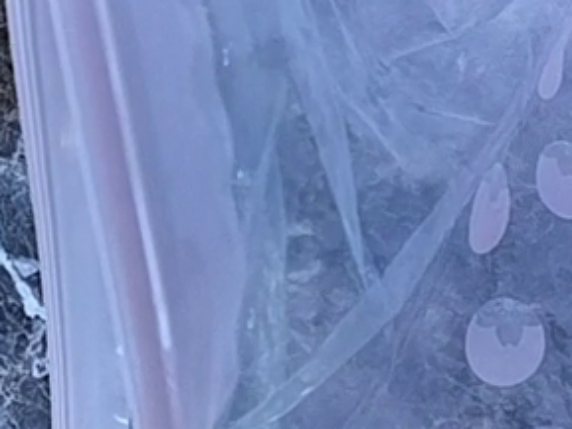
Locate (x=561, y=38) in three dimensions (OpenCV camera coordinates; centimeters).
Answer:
(12.0, -7.2, 26.9)

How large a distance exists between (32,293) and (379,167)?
5.80 inches

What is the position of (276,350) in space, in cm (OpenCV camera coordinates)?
(-0.3, 5.0, 24.5)

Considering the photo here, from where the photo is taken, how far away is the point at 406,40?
27.3 cm

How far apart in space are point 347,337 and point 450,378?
0.04m

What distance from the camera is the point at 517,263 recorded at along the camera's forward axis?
0.825 feet

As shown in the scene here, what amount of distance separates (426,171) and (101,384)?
0.15 m

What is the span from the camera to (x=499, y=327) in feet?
0.81

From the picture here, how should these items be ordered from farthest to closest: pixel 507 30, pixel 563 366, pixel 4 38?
pixel 4 38
pixel 507 30
pixel 563 366

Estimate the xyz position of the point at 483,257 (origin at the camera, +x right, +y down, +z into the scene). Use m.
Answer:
(0.076, 0.017, 0.253)

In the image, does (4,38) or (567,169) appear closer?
(567,169)

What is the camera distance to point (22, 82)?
0.28 metres

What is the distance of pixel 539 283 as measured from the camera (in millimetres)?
249

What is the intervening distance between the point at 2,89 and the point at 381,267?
18.3 cm

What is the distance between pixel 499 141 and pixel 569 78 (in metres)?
0.04

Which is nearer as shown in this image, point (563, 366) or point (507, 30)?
point (563, 366)

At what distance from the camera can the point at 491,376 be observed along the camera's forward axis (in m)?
0.24

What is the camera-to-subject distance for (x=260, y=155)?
25.8 centimetres

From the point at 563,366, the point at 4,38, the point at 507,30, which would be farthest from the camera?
the point at 4,38

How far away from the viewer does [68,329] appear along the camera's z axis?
25.6 cm

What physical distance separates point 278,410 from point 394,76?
137mm

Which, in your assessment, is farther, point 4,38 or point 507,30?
point 4,38

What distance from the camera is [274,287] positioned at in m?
0.25
